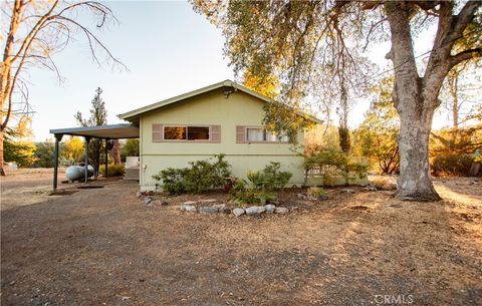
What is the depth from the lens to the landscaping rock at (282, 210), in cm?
614.8
